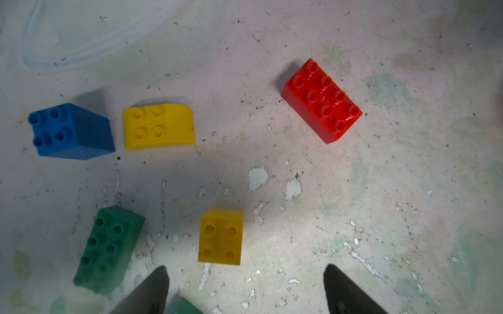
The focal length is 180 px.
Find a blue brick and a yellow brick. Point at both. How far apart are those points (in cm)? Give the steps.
Blue brick: pixel (72, 132), depth ≈ 13.8 cm
Yellow brick: pixel (159, 125), depth ≈ 15.4 cm
Gap in the image plane ≈ 6.1 cm
Depth gap = 15.4 - 13.8 = 1.6 cm
Straight-line distance = sqrt(gap in the image plane^2 + depth gap^2) = sqrt(6.1^2 + 1.6^2) = 6.3 cm
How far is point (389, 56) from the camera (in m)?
0.170
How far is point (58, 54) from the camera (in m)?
0.177
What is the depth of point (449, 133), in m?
0.167
